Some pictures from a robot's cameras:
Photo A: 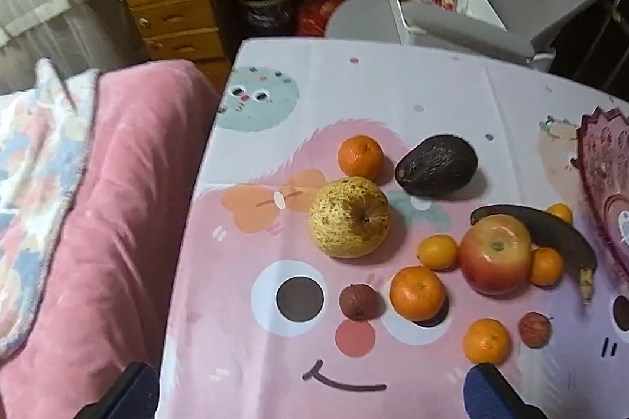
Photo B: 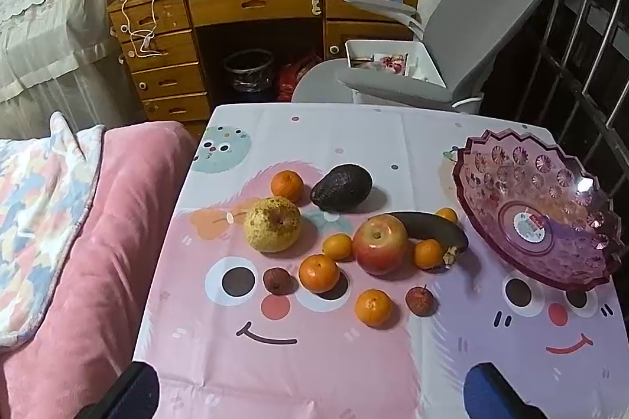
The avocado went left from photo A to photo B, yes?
yes

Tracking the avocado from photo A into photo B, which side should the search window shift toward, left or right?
left

